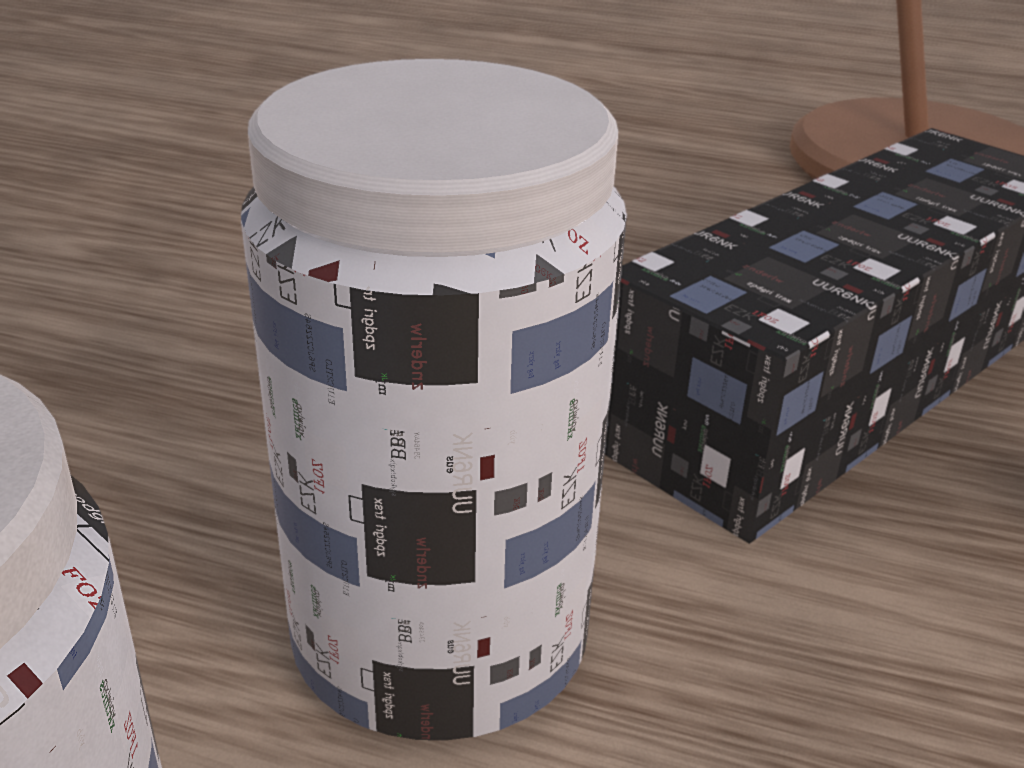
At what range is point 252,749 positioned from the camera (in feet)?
0.881

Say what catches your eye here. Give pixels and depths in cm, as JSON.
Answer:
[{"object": "box", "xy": [816, 326], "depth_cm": 31.4}]

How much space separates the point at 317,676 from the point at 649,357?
13.9 centimetres

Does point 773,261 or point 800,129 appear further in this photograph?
point 800,129

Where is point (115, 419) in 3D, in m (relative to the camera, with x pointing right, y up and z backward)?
(-0.139, -0.012, -0.382)

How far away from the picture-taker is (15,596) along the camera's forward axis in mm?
138

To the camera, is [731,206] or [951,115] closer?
[731,206]

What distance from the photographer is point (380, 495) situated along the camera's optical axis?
0.225 metres

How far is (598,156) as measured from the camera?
0.207m

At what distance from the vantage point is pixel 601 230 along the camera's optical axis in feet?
0.710

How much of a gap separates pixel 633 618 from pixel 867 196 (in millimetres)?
184

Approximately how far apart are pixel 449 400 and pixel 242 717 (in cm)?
11.9

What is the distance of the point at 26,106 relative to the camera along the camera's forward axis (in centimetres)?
64.1

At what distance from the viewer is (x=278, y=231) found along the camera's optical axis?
21.0 cm

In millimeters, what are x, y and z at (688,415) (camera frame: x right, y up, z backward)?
(54, -10, -335)

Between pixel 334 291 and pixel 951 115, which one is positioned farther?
pixel 951 115

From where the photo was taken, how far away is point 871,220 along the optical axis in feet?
1.235

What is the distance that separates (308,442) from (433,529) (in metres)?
0.032
